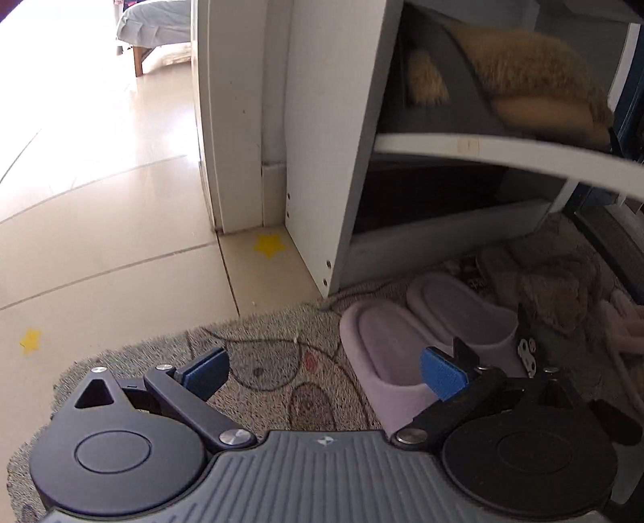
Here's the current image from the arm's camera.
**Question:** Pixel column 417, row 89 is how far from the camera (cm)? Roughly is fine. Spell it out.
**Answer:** fifteen centimetres

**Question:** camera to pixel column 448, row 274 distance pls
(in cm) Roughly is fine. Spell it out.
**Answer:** thirty-nine centimetres

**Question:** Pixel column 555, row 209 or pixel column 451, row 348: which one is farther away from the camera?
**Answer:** pixel column 555, row 209

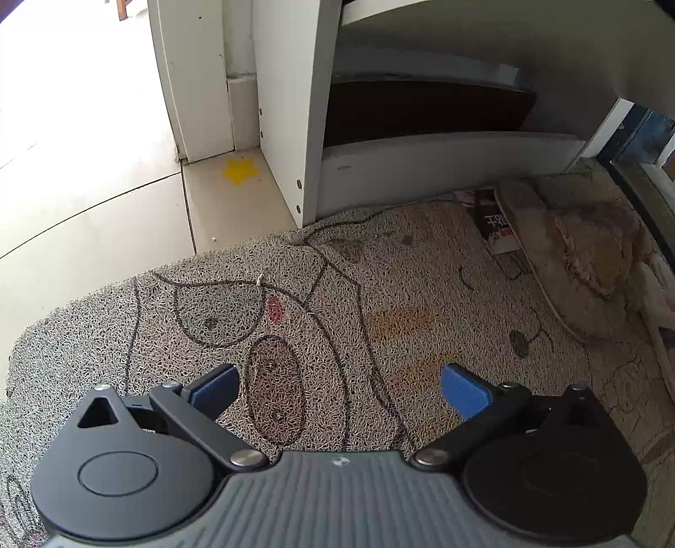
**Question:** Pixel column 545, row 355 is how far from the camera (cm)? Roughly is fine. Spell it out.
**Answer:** twenty-six centimetres

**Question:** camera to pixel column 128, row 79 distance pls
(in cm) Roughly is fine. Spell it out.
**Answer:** forty-four centimetres

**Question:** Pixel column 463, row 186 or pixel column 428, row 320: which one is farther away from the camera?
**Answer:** pixel column 463, row 186

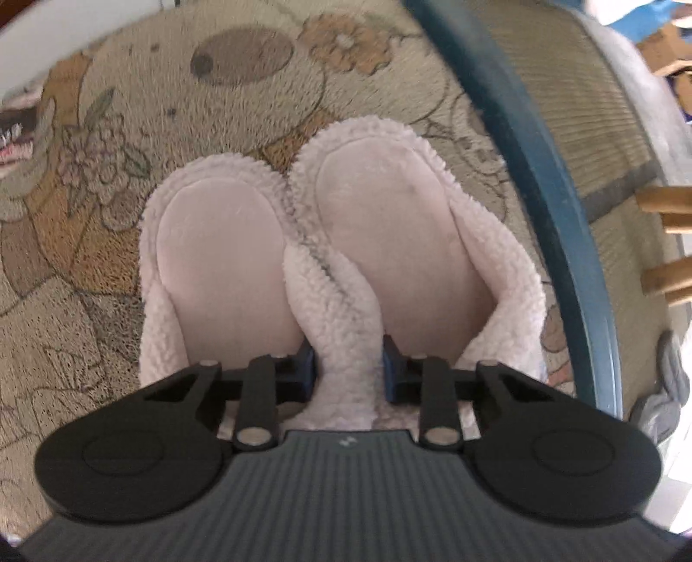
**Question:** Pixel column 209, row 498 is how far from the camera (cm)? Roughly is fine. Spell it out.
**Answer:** four centimetres

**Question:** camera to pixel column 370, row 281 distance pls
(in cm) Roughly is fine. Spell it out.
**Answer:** fourteen centimetres

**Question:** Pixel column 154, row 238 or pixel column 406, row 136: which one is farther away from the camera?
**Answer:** pixel column 406, row 136

